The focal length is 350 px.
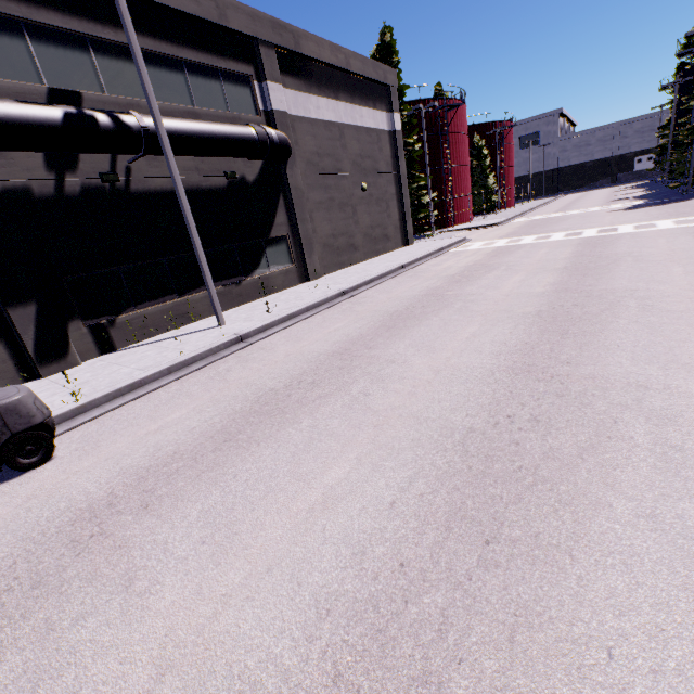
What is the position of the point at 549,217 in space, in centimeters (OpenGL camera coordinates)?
(1703, 1091, -2922)

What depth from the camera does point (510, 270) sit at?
41.4ft

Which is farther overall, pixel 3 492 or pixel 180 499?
pixel 3 492

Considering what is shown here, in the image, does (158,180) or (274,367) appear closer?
(274,367)

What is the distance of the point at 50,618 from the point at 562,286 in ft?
37.4

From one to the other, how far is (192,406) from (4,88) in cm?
957

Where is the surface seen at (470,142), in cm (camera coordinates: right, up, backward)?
(1781, 2958, -5022)

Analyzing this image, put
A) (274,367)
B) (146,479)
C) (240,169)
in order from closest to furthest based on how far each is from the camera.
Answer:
1. (146,479)
2. (274,367)
3. (240,169)

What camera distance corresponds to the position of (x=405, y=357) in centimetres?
691

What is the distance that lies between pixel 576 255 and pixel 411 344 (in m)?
9.66

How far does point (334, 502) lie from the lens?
364cm

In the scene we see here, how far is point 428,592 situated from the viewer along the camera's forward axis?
2621mm

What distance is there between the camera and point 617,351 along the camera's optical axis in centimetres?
555

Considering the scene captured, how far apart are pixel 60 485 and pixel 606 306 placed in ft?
34.1

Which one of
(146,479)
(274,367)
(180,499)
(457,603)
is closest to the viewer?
(457,603)

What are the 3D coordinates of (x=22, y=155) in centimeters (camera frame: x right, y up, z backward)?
(-836, 493, -893)

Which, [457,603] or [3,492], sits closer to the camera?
[457,603]

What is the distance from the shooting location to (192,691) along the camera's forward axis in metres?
2.31

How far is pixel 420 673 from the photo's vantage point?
2.17m

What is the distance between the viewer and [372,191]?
21578 millimetres

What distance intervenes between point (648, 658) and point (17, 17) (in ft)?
51.8

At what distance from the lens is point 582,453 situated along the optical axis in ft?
12.0

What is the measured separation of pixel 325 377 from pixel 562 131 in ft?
326
